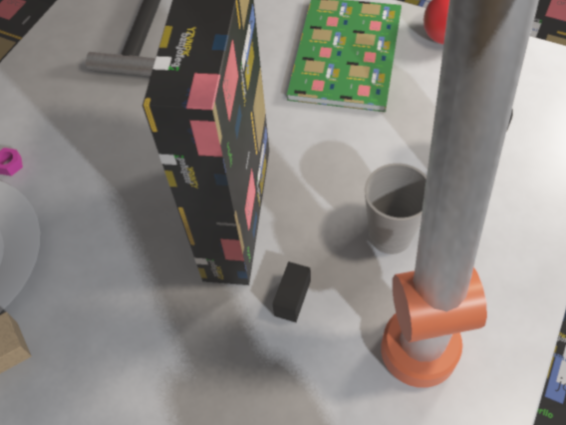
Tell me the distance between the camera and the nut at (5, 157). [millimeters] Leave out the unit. 875
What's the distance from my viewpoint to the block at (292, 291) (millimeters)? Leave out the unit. 722
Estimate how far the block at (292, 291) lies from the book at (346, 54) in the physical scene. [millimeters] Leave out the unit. 386
